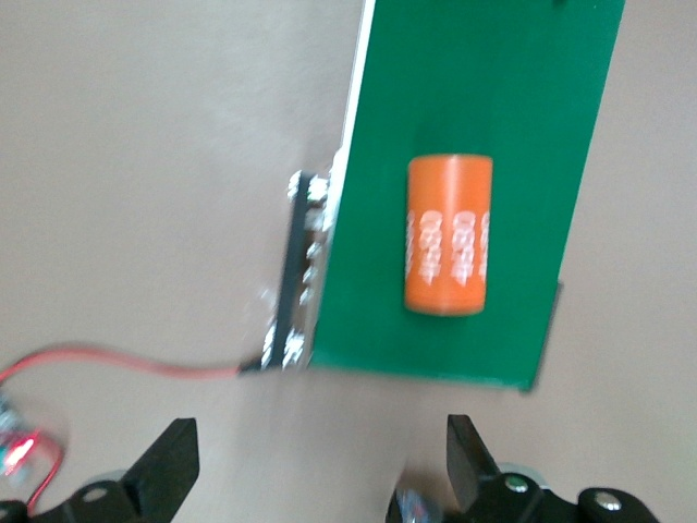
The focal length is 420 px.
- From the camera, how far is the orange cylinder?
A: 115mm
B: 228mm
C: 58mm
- B
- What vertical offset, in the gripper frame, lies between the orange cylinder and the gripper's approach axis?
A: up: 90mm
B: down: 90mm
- A
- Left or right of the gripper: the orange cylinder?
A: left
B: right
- B
